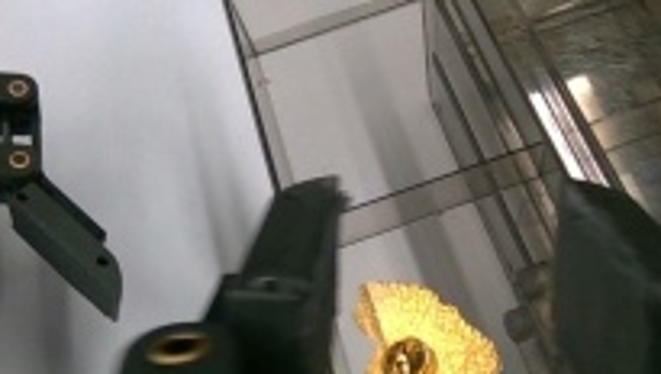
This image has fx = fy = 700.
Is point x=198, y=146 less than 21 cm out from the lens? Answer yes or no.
No.
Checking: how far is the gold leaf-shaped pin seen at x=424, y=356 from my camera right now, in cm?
Approximately 16.4 cm.
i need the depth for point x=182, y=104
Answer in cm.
Approximately 31.0 cm.
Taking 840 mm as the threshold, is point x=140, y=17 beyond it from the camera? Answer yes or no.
No.
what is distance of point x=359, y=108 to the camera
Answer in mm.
Approximately 297 mm.
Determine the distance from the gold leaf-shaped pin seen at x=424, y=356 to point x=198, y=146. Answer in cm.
Approximately 16.5 cm.
